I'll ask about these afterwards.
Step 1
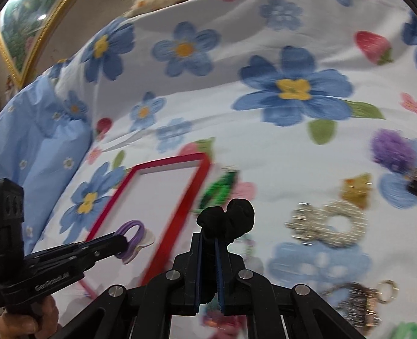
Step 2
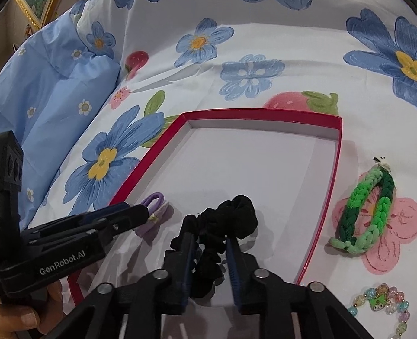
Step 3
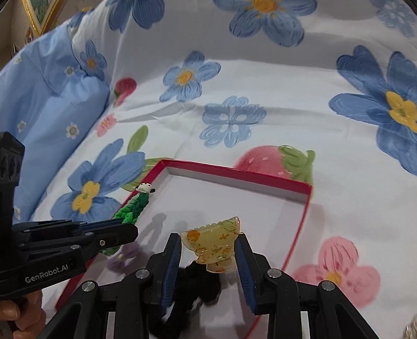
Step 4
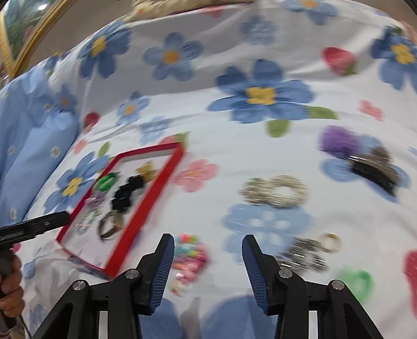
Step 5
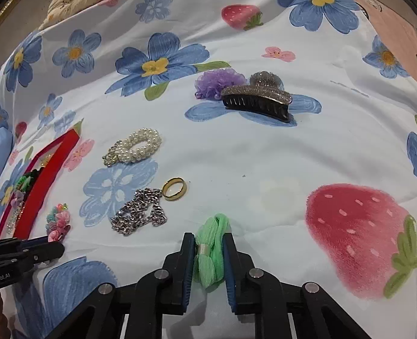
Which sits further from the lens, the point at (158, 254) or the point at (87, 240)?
the point at (87, 240)
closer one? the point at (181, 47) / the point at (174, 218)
the point at (174, 218)
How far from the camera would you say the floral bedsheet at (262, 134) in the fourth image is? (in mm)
352 mm
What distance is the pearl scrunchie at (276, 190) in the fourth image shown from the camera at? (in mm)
247 mm
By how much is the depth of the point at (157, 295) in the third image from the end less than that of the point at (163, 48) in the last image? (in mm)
378 mm
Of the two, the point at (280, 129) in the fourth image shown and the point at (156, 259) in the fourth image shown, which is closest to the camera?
the point at (156, 259) in the fourth image shown
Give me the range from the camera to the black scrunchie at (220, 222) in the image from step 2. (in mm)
118 mm
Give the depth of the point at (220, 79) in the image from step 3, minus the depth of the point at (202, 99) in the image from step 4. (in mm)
-196 mm
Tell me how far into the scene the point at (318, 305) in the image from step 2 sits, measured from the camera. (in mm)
49 mm
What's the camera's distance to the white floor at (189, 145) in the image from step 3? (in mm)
304 mm
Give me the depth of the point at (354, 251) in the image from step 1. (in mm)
130 mm
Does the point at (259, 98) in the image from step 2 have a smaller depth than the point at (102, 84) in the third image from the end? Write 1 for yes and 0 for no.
1
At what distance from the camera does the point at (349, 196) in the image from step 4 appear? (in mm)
197 mm
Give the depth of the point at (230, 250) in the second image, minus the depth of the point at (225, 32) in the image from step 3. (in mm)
-185 mm
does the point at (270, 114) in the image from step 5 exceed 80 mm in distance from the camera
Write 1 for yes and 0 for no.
1
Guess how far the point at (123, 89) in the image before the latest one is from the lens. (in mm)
576 mm
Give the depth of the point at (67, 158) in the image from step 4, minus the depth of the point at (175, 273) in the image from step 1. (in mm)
514 mm
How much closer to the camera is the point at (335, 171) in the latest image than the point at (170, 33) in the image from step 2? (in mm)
227 mm
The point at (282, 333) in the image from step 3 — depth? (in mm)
39 mm
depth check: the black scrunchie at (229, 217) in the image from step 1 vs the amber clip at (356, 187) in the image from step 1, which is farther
the amber clip
